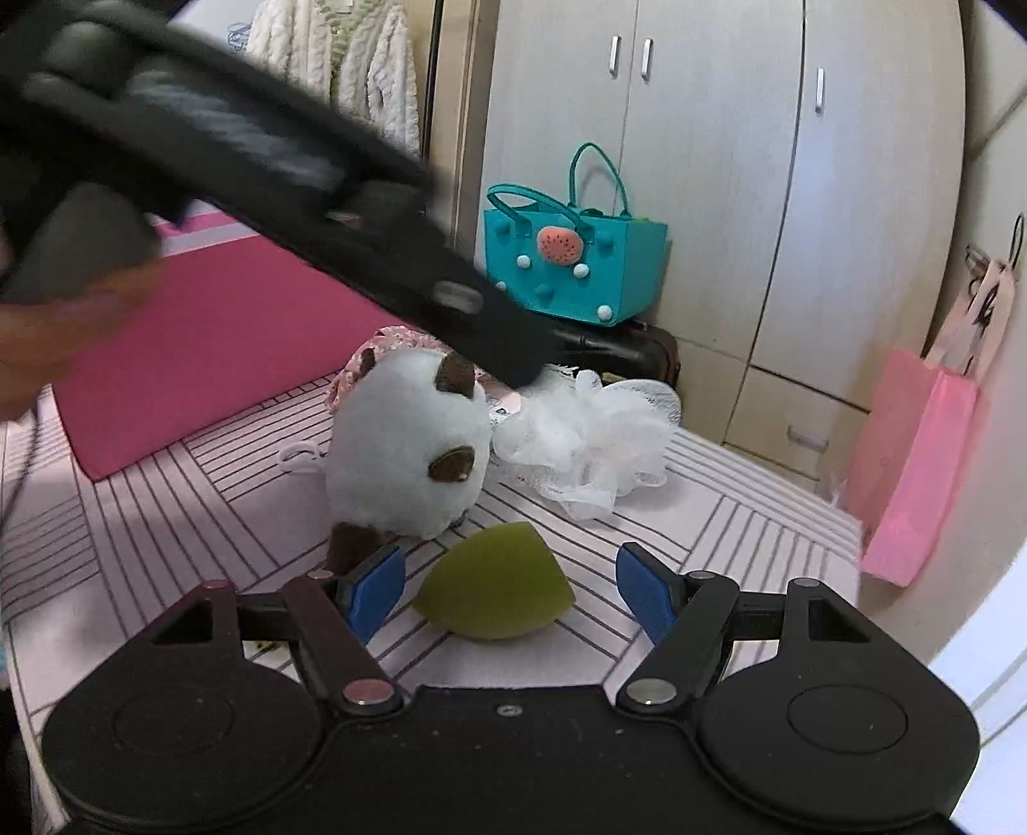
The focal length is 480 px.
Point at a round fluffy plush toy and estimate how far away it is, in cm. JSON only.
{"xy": [408, 453], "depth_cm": 17.5}
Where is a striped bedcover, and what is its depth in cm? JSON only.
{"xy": [158, 543], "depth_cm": 17.4}
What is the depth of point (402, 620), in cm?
16.7
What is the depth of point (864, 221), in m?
0.627
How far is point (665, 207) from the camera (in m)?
0.841
